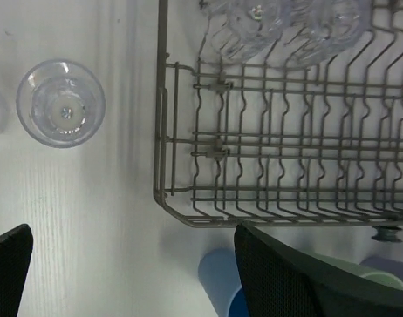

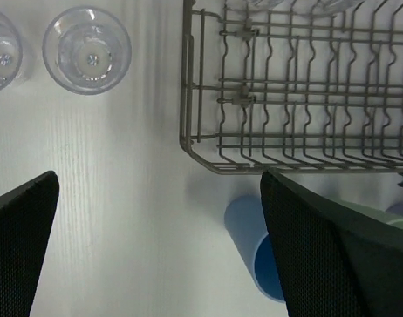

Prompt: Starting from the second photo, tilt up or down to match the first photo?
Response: up

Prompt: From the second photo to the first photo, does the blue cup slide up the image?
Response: no

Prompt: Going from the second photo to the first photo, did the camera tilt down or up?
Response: up

